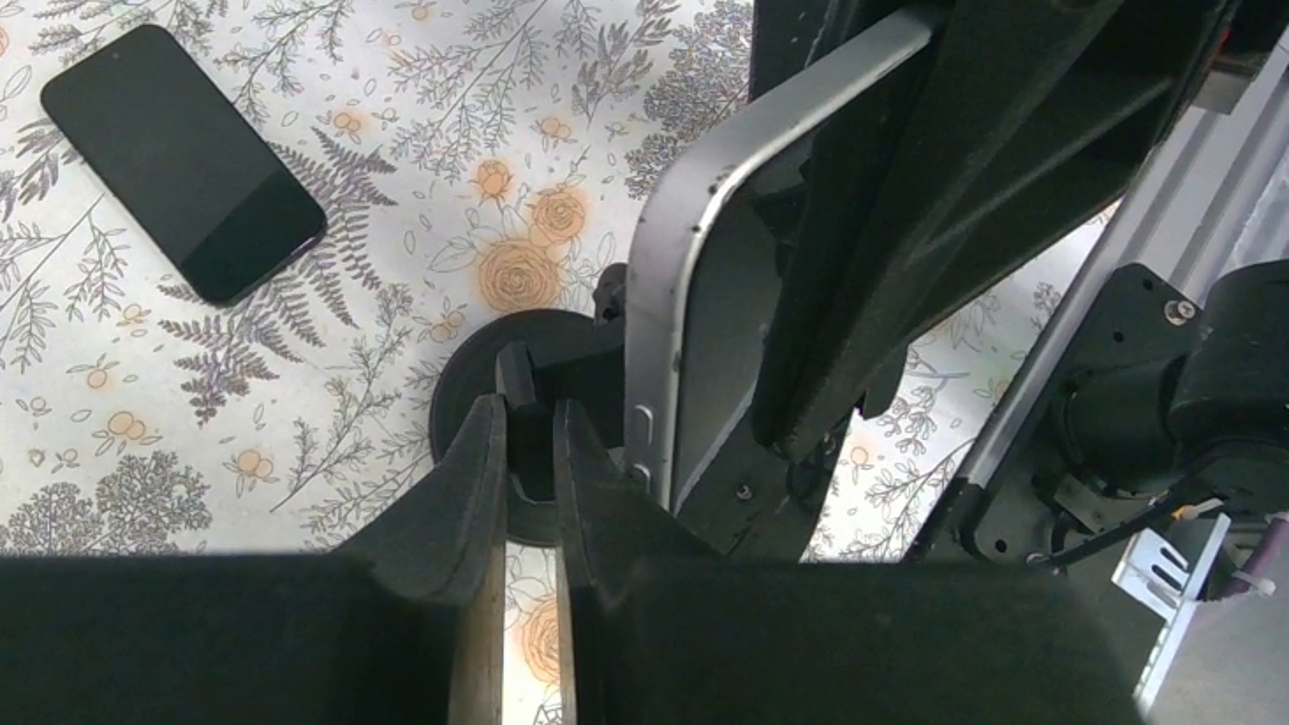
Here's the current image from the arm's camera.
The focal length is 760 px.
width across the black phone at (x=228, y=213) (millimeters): 71
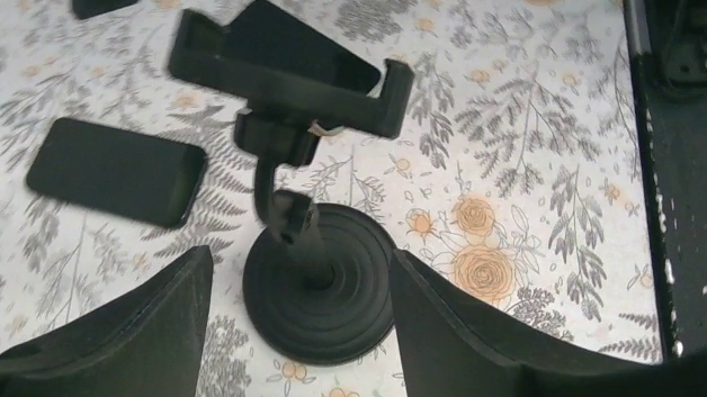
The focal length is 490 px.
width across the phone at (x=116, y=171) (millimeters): 70
